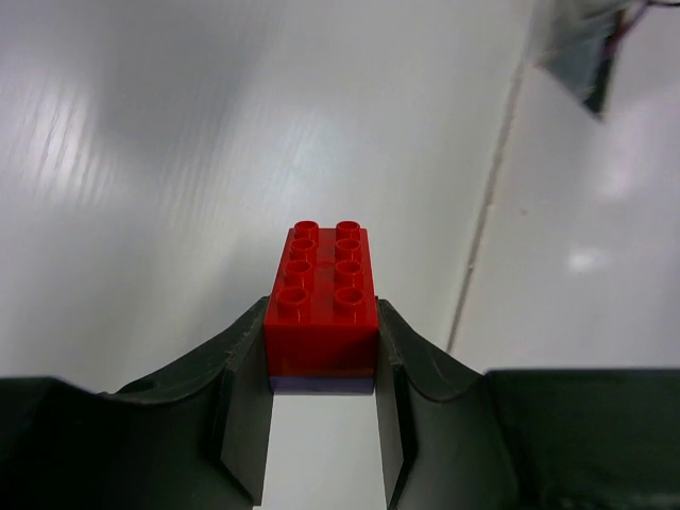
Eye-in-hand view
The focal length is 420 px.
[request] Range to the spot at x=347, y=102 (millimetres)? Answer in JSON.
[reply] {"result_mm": 262}
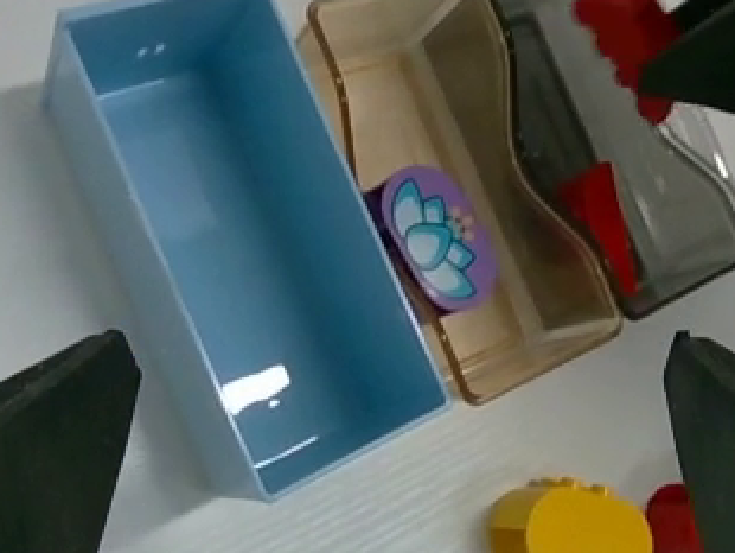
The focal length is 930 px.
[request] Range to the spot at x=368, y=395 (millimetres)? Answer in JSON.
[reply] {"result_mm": 368}
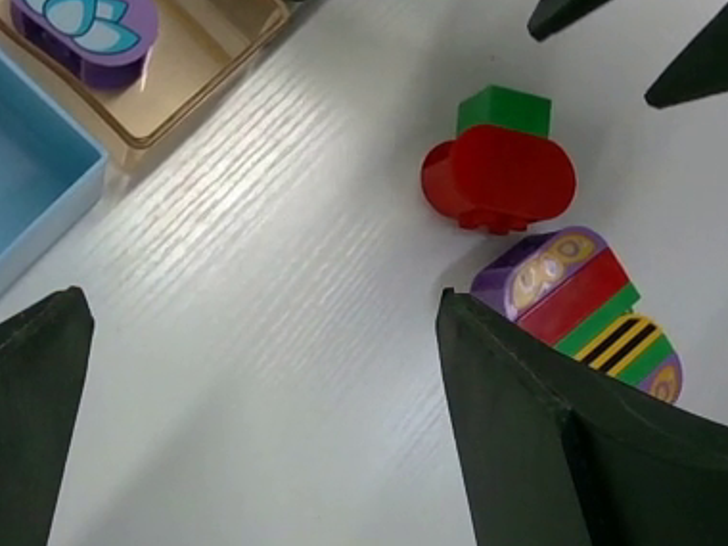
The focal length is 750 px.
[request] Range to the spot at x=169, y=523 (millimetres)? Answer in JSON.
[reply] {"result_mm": 306}
